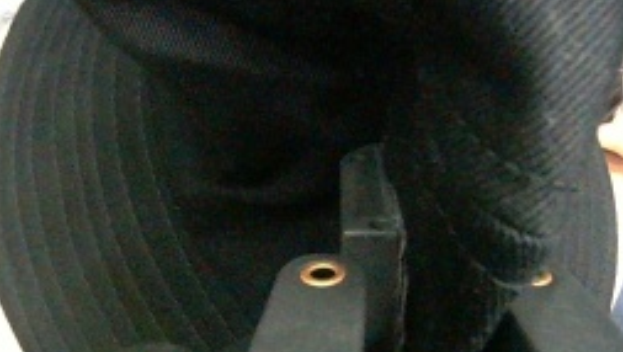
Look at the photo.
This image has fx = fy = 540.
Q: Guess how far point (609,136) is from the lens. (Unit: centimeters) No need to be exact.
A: approximately 50 centimetres
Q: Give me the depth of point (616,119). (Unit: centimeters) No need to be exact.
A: approximately 50 centimetres
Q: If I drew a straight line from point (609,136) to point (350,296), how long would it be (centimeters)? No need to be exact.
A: approximately 52 centimetres
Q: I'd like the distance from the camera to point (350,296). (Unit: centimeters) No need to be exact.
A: approximately 7 centimetres
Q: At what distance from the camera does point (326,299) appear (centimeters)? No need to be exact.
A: approximately 7 centimetres
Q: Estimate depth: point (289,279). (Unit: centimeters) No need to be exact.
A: approximately 8 centimetres
